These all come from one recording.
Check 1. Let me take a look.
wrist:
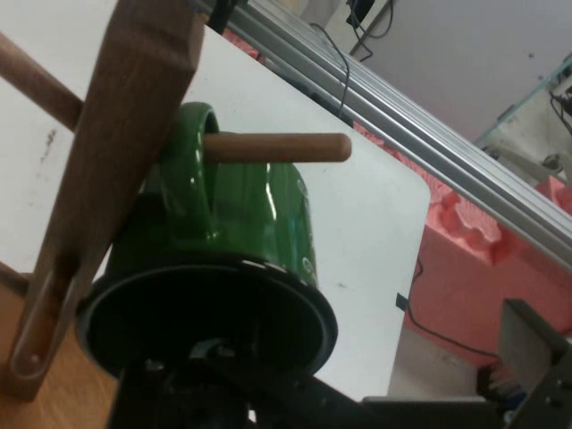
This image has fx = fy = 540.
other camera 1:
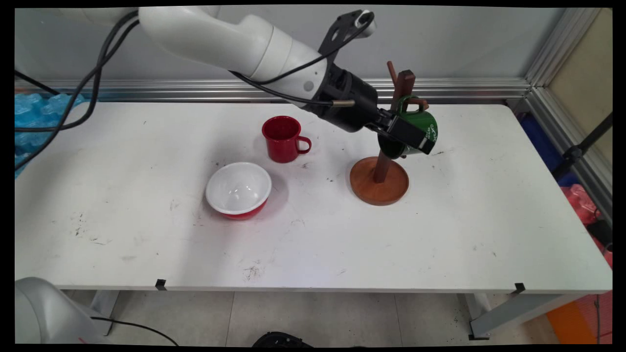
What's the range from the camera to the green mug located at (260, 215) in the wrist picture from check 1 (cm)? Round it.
19
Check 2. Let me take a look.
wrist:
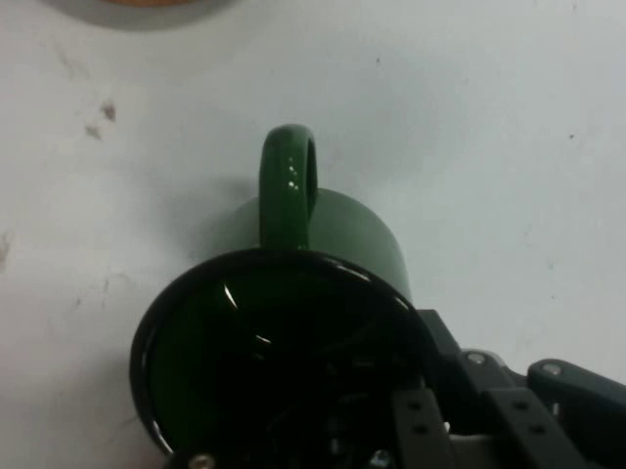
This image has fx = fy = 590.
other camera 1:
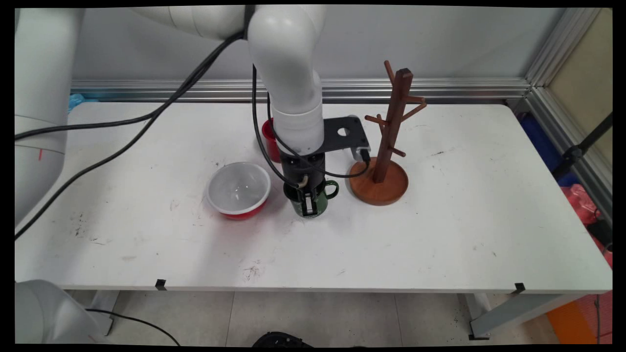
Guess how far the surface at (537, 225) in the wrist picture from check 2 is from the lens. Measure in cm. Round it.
28
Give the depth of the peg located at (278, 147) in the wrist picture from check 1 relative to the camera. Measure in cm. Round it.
16
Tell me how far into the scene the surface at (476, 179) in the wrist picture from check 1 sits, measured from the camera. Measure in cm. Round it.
96
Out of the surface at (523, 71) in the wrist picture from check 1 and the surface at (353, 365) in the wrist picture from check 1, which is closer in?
surface at (353, 365) in the wrist picture from check 1
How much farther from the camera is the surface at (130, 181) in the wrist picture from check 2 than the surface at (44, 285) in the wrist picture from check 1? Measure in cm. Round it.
9
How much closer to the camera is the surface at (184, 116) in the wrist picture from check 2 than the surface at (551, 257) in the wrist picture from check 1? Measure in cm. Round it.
76
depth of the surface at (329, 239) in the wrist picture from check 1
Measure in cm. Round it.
59
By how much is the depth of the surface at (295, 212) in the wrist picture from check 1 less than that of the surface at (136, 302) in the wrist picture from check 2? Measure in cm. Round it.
9
